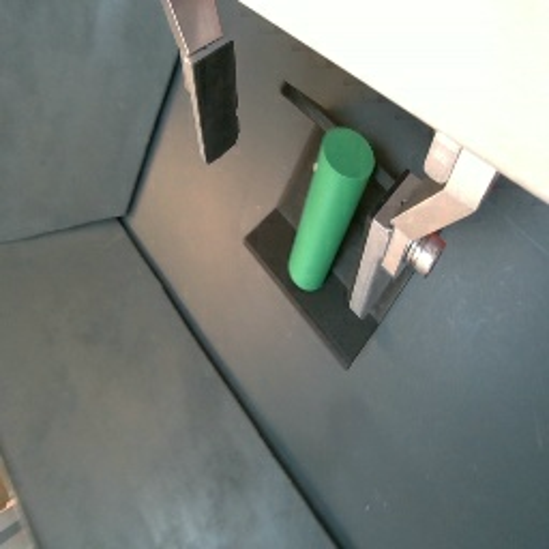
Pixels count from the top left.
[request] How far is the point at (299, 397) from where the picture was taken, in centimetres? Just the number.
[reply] 32.2
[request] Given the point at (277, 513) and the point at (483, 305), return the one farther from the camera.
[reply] point at (277, 513)
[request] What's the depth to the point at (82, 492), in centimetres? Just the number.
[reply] 32.2
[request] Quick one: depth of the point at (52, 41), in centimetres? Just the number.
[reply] 33.6
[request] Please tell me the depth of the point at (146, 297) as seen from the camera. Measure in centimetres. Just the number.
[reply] 39.2
